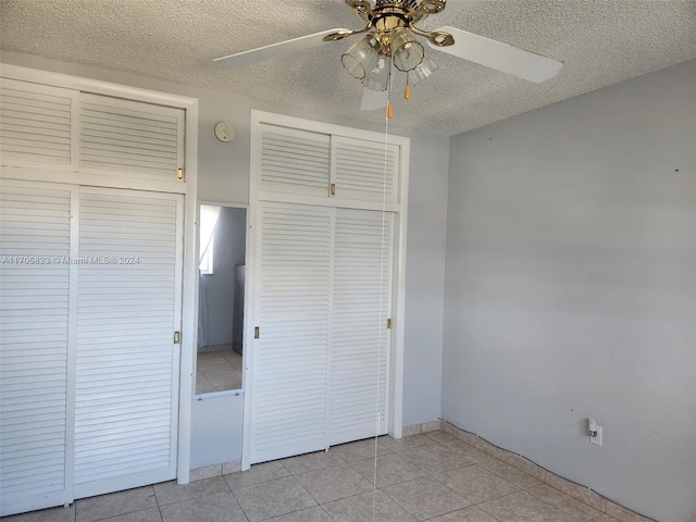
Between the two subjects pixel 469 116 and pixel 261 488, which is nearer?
pixel 261 488

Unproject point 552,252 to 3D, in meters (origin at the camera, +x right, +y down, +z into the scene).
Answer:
(1.36, -0.05, 2.86)

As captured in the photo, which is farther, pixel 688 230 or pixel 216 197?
pixel 216 197

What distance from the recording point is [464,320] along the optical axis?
11.5 feet

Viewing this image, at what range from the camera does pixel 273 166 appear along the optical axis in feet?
9.96

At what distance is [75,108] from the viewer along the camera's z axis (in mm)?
2457

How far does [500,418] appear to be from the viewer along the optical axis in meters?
3.19

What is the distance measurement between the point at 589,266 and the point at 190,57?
261 cm

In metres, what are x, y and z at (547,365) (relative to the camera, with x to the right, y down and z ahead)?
(1.33, 0.70, 2.87)

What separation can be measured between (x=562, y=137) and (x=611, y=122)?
31cm

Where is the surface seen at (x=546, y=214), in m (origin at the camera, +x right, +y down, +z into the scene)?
(1.34, -0.31, 2.91)

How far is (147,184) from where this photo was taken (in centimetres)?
263

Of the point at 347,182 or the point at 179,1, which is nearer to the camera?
the point at 179,1

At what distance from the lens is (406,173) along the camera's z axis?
3.53 metres

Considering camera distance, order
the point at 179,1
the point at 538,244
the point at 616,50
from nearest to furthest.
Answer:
1. the point at 179,1
2. the point at 616,50
3. the point at 538,244

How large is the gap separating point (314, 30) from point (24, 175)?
1.75 m

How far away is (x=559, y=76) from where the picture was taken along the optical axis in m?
2.45

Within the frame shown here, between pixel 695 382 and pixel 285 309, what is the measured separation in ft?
7.84

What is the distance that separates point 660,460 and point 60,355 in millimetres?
3318

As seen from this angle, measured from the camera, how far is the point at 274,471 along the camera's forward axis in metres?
2.93

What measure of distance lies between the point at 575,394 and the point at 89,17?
10.9 feet

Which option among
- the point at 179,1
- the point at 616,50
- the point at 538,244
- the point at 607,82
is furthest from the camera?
the point at 538,244

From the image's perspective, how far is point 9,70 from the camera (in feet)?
7.49
